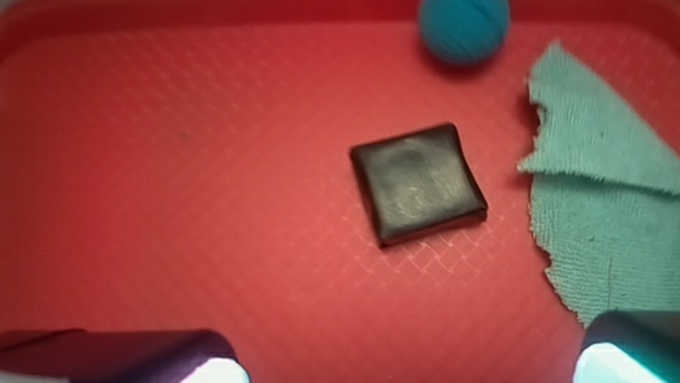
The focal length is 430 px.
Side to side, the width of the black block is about 45 mm.
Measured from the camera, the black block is 183 mm away.
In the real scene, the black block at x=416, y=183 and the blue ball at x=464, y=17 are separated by 78 mm, point to point.
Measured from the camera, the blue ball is 191 mm away.
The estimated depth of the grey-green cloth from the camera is 192 mm.
